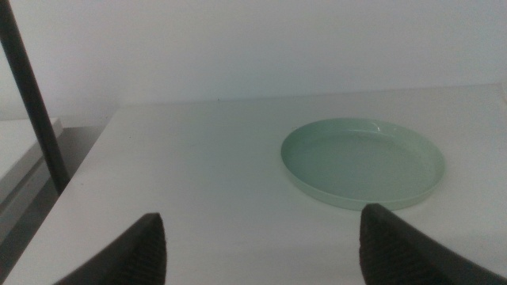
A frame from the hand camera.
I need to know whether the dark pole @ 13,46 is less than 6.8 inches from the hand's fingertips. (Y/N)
N
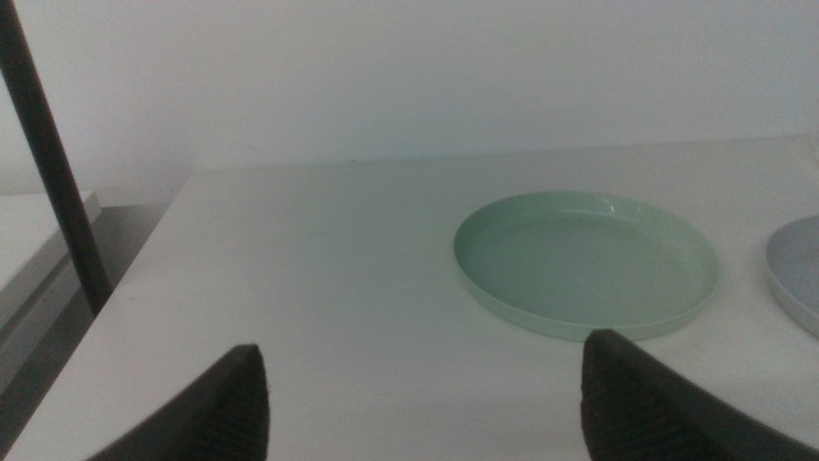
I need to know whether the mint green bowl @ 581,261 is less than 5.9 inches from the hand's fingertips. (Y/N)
N
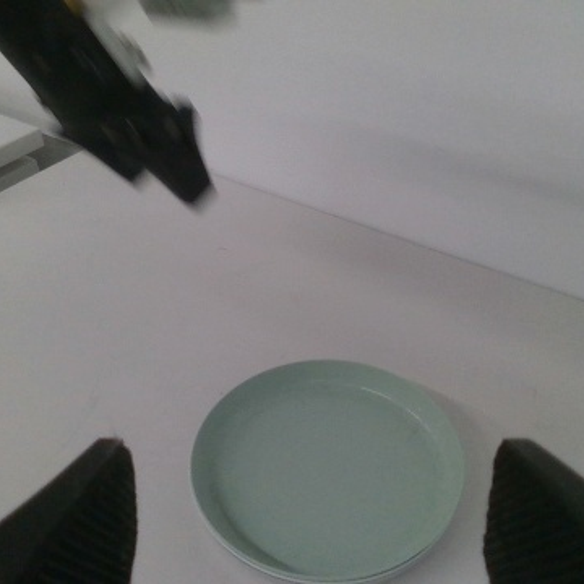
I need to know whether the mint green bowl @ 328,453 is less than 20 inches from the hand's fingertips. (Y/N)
Y
